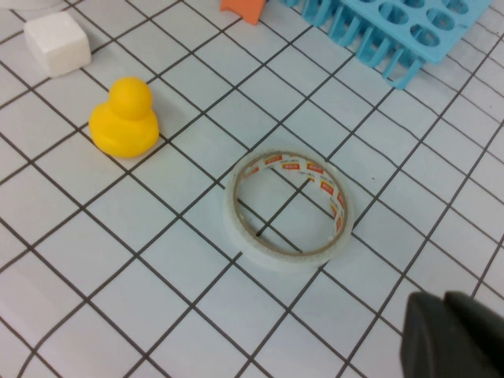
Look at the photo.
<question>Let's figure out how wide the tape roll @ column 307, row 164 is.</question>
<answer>Side to side, the width of the tape roll @ column 307, row 164 is about 94 mm.</answer>
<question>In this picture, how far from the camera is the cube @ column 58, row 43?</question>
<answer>The camera sees the cube @ column 58, row 43 at a depth of 336 mm.</answer>
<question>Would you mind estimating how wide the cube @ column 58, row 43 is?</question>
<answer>The cube @ column 58, row 43 has a width of 41 mm.</answer>
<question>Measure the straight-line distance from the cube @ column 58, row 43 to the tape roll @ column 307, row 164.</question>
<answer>The distance of the cube @ column 58, row 43 from the tape roll @ column 307, row 164 is about 197 mm.</answer>
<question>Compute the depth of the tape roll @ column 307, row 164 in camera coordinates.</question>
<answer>From where the picture was taken, the tape roll @ column 307, row 164 is about 356 mm away.</answer>
